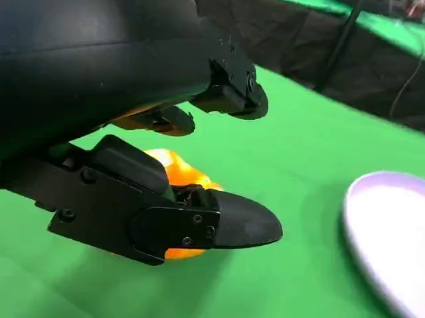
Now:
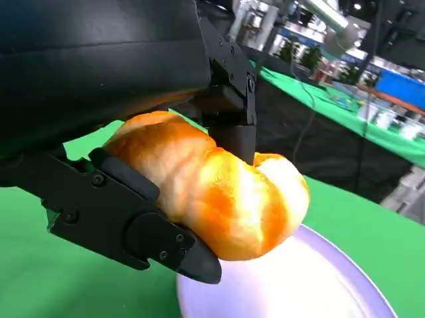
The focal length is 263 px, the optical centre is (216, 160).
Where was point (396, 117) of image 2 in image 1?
out of view
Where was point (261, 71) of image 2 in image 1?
[359, 17]
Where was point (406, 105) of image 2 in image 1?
out of view
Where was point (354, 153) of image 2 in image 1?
out of view
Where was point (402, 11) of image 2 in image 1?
out of view
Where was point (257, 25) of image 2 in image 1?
out of view
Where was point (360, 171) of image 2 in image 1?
out of view
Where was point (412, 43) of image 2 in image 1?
out of view
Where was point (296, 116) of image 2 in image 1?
[397, 67]
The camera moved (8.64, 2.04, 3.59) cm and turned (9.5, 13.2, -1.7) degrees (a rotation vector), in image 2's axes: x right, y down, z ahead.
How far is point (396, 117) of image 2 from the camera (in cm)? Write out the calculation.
In image 1: out of view, so can't triangulate
Depth ≈ 89.5 cm
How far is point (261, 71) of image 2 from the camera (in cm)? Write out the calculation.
In image 1: (359, 17)
Lens distortion: small
Corrected for the turn = (359, 17) rotated by (-9.5, -13.2, 1.7) degrees = (284, 82)
Parallax in x = 284 - 261 = 23 px
Pixels from centre = 284 - 216 = 68 px
Depth = (focal length · move right - pixels from centre · move ahead) / parallax = (263 · 8.64 - 68 · 3.59) / 23 = (2272.32 - 244.12) / 23 = 2028.2 / 23 = 88.2 cm
